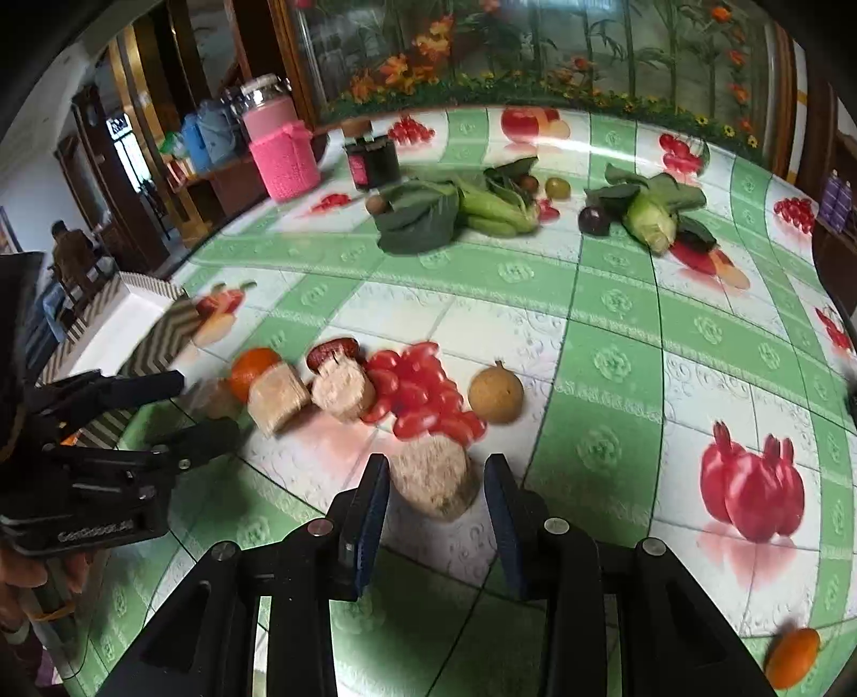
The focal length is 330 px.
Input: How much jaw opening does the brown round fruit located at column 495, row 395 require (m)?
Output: about 0.024 meters
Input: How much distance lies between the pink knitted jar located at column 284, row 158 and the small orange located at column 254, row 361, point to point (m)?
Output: about 0.340 meters
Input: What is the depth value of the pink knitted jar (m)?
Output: about 0.323 meters
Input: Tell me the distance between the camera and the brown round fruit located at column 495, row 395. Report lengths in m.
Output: about 0.128 meters
